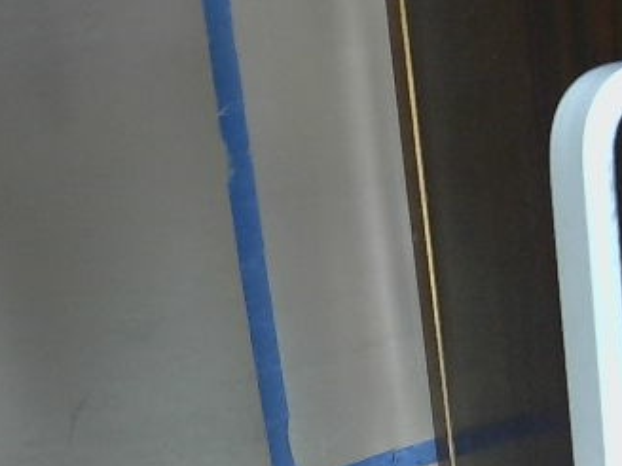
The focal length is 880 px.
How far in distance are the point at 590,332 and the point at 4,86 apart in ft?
0.654

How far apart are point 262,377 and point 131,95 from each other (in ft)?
0.366

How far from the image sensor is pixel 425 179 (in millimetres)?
323

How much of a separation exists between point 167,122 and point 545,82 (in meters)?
0.130

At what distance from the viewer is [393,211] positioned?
1.106 feet

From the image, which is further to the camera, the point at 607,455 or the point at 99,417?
the point at 99,417

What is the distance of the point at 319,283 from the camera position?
0.329 m

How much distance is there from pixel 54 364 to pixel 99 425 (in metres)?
0.027

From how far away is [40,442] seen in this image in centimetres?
29.8

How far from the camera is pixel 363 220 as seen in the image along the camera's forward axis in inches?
13.11

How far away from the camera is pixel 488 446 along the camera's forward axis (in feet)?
1.019

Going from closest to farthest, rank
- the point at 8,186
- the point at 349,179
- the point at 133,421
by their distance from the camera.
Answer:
the point at 8,186 < the point at 133,421 < the point at 349,179

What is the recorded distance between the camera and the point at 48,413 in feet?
0.979

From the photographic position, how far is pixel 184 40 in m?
0.304

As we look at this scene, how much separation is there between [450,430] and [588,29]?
17.4 cm

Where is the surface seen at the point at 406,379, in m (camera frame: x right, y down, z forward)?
(0.038, 0.058, 0.345)

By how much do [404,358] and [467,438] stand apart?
0.039 m

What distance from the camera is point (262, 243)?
320mm

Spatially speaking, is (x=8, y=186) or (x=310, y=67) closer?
(x=8, y=186)

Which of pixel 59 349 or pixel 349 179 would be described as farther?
pixel 349 179

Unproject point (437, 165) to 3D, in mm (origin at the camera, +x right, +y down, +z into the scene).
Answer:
(45, -24, 312)

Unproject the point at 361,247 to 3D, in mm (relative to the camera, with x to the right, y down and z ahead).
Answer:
(19, 5, 334)

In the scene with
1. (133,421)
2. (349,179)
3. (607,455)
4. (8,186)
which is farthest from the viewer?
(349,179)
